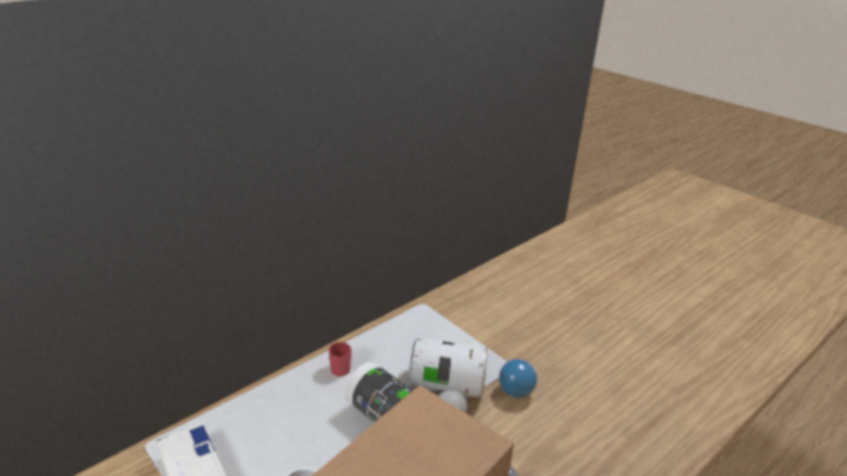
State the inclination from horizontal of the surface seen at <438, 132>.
90 degrees
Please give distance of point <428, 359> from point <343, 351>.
148 mm
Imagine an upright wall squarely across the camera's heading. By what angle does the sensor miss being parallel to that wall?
31 degrees
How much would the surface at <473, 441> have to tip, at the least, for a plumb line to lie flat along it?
90 degrees
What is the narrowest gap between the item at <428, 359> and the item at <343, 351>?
94 mm
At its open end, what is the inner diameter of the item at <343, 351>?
34 mm
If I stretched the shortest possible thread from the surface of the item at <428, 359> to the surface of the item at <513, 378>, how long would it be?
19 mm
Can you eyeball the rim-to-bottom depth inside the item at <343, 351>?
35 mm
